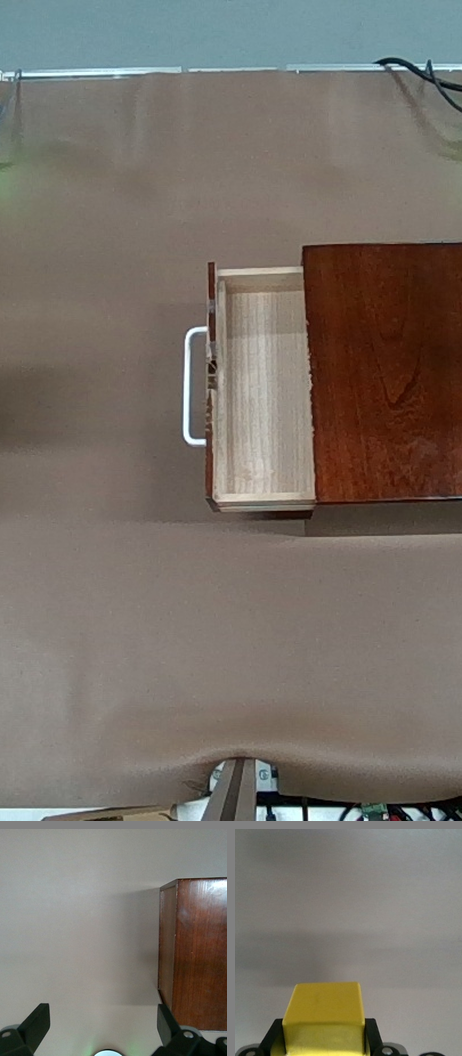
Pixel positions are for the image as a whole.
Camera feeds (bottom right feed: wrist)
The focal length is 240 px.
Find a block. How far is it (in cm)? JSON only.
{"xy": [325, 1041], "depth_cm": 13.6}
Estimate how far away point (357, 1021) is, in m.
0.134
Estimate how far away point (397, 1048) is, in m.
0.118
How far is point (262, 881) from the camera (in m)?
0.227
